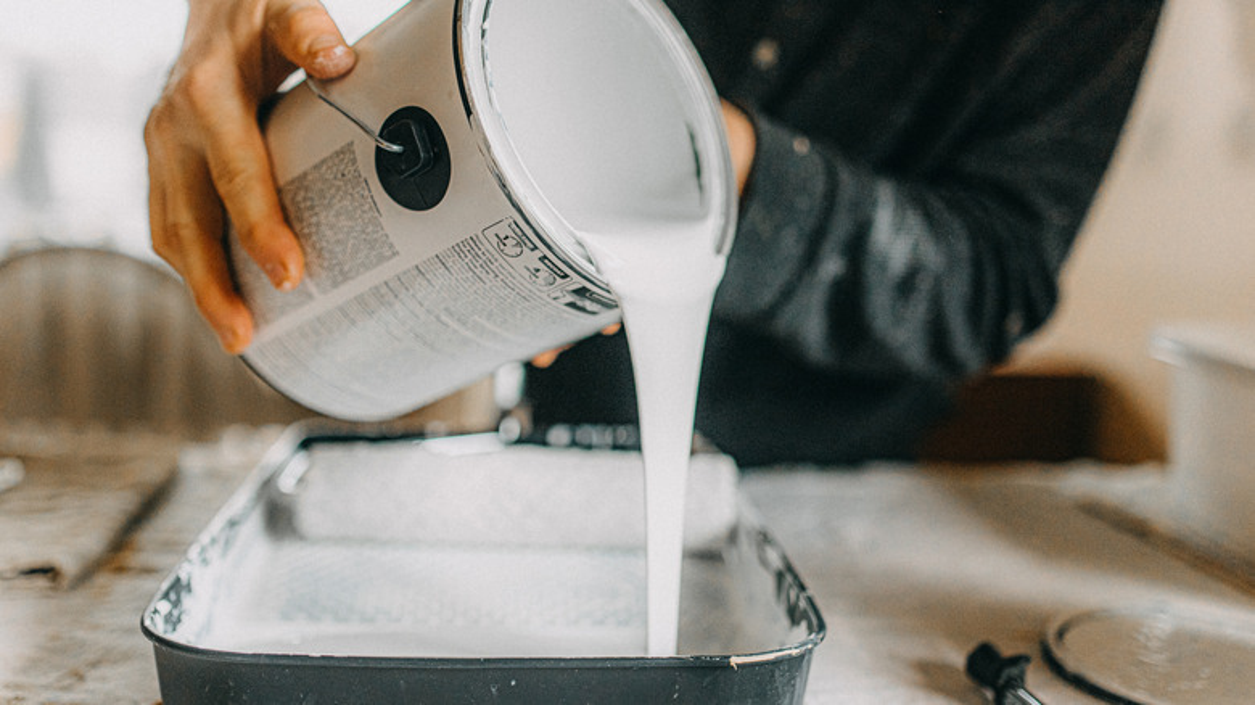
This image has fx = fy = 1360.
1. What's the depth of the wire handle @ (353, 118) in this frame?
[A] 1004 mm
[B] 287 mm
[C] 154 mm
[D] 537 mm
D
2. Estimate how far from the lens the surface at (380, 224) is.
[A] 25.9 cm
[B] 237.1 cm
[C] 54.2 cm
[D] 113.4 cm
C
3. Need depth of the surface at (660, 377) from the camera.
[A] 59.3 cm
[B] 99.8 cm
A
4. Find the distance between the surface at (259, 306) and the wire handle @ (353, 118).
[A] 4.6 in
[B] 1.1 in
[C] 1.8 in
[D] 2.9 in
A
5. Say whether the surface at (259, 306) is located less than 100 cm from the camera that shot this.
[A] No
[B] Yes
B
